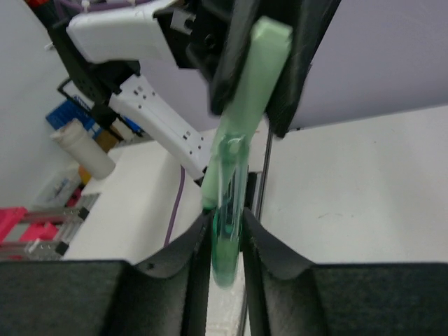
The distance from the fingertips to the green-ended highlighter is 47 millimeters.
